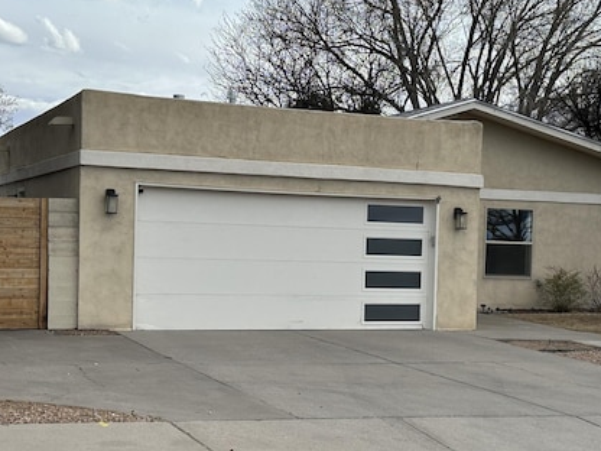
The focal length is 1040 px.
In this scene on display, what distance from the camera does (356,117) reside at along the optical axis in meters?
18.0

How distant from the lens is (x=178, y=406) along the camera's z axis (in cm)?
1011

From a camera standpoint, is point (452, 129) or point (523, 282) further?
point (523, 282)

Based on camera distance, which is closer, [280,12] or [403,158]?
[403,158]

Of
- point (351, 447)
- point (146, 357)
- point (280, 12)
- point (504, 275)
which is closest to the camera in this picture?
point (351, 447)

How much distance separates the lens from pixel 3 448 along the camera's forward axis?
7833 millimetres

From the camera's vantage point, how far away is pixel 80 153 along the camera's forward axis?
53.9ft

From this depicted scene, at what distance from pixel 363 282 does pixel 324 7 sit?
67.3ft

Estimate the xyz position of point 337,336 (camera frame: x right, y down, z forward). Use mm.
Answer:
(604, 1814, 16995)

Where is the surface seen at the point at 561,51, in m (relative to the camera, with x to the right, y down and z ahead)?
(9.40, -6.28, 37.30)

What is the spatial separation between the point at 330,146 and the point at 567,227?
28.1 ft

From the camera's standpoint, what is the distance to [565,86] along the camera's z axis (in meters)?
37.5

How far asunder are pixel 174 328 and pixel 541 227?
10.3 metres

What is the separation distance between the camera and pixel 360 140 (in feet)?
58.8

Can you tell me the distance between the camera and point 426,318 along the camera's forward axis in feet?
60.5

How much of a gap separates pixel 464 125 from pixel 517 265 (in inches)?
243

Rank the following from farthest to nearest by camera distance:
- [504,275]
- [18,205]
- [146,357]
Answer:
[504,275], [18,205], [146,357]

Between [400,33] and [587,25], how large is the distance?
6682mm

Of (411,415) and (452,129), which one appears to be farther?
(452,129)

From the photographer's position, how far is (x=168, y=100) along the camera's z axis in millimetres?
16890

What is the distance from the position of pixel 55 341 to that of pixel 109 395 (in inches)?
180

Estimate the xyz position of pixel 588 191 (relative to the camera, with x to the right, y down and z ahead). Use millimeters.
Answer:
(6767, -803, 24127)

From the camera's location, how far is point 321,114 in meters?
17.7
